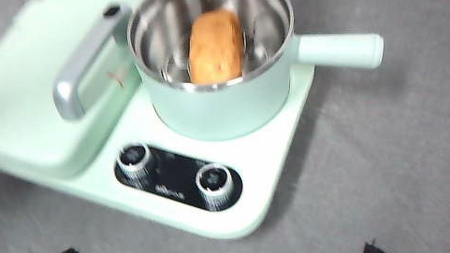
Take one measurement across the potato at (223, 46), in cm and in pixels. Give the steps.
Actual size ≈ 5.1 cm
Edges: (189, 46), (243, 46)
Size in the image = 243 − 189 = 54 px
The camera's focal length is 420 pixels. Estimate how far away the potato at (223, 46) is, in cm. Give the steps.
Distance = focal length × actual size / size in the image = 420 × 5.1 / 54 = 39.7 cm
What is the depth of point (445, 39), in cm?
53.5
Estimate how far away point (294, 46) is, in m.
0.394
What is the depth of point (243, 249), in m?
0.422
